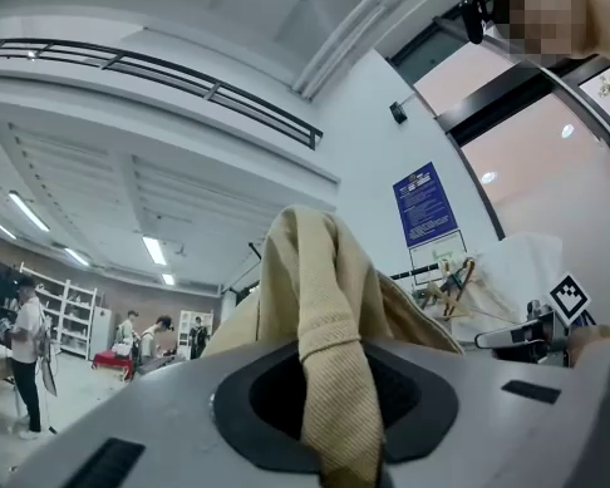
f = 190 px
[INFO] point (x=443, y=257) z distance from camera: 78 centimeters.
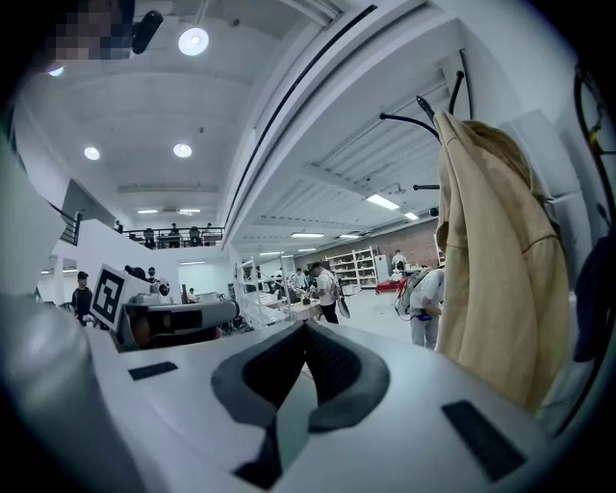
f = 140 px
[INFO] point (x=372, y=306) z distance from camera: 367 centimeters.
